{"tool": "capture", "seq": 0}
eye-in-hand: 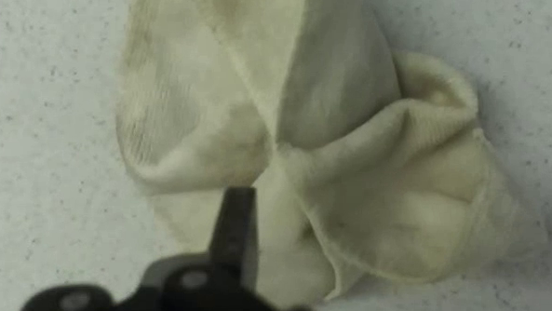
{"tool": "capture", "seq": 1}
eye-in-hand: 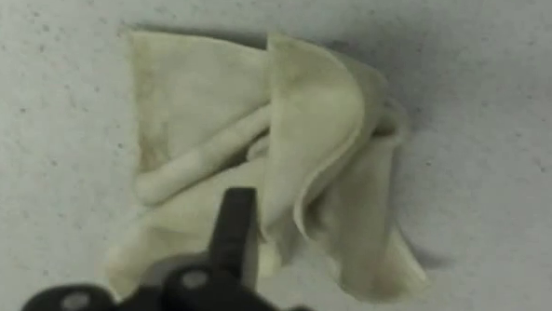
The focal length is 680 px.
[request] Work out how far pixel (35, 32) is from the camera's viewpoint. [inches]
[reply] about 13.2 inches
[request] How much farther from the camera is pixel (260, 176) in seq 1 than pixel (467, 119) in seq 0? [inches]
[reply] 4.9 inches
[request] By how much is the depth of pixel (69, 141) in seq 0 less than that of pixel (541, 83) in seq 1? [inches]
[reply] 2.6 inches
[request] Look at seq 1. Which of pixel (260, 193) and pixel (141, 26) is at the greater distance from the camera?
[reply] pixel (260, 193)
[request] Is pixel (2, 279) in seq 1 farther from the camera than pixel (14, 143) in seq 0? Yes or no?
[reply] yes
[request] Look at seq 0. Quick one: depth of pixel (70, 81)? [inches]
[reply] about 12.2 inches
